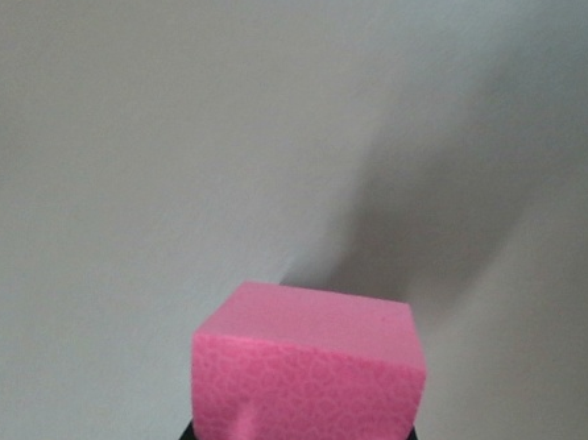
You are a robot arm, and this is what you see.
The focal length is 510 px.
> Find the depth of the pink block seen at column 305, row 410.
Around 125 mm.
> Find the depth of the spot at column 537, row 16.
Around 257 mm.
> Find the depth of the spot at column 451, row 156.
Around 268 mm.
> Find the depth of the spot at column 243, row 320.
Around 139 mm.
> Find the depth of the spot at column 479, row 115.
Around 264 mm.
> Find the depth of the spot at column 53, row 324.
Around 314 mm.
